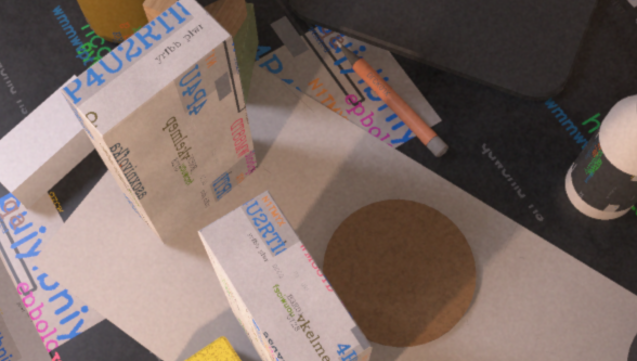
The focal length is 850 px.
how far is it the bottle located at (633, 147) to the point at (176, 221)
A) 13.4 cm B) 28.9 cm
B) 28.9 cm

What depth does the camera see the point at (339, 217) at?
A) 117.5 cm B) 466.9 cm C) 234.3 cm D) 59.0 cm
D) 59.0 cm

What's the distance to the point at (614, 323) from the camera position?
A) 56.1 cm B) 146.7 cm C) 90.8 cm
A) 56.1 cm

